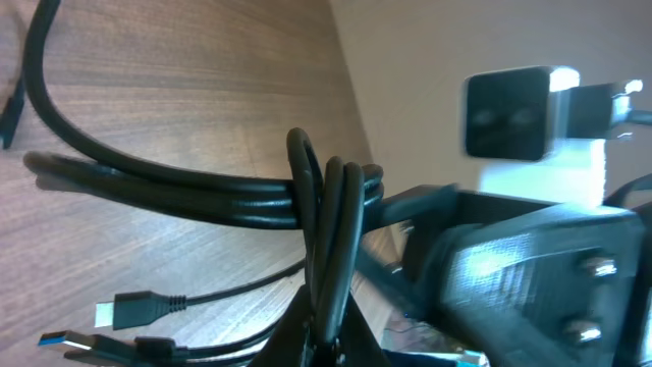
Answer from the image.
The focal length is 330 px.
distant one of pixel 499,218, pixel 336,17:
pixel 336,17
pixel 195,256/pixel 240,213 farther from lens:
pixel 195,256
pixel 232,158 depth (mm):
416
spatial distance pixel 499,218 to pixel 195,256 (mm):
294
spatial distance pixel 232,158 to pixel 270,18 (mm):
281
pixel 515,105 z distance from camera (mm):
151
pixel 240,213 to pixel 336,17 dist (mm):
840
